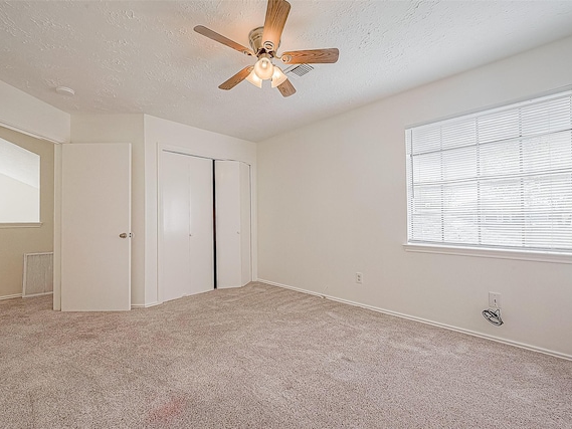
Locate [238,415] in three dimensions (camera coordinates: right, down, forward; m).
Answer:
(-0.26, 1.11, 1.56)

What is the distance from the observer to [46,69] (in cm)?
237

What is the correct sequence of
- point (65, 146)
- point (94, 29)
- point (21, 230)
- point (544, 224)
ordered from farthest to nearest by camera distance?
point (21, 230), point (65, 146), point (544, 224), point (94, 29)

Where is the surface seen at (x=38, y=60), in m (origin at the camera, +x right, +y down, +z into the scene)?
(-2.01, -1.25, 2.24)

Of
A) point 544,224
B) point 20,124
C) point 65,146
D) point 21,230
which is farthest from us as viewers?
point 21,230

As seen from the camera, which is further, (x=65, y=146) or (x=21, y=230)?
(x=21, y=230)

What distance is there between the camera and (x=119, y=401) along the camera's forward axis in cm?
165

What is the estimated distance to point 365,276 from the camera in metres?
3.40

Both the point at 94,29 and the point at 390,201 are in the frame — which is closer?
the point at 94,29

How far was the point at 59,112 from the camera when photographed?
323 cm

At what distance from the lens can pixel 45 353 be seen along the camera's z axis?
2234 millimetres

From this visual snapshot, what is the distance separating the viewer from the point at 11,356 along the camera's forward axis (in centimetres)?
218

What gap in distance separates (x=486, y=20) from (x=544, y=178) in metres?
1.32

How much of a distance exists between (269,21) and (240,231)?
3357 millimetres

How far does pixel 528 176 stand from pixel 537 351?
141 centimetres

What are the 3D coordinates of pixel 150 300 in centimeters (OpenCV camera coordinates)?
(-169, 108, 347)

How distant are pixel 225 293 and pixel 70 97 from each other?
2964mm

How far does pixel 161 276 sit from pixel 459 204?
11.6 feet

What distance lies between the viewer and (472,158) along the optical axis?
106 inches

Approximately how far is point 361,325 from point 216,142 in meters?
3.21

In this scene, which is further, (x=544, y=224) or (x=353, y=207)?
(x=353, y=207)

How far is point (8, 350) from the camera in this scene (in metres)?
2.28

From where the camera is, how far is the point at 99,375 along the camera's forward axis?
193cm
